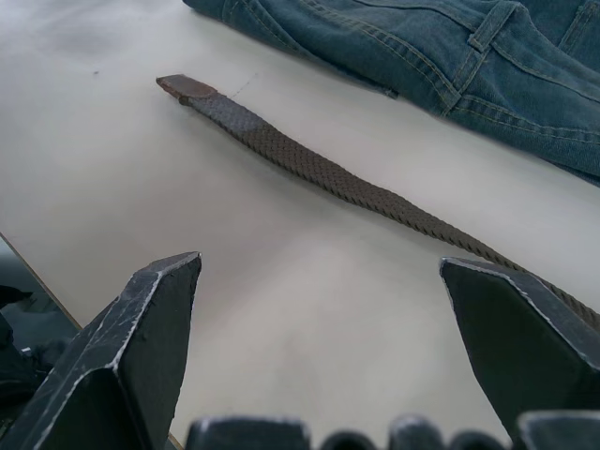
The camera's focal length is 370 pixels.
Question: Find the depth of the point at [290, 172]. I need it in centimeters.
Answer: 22.6

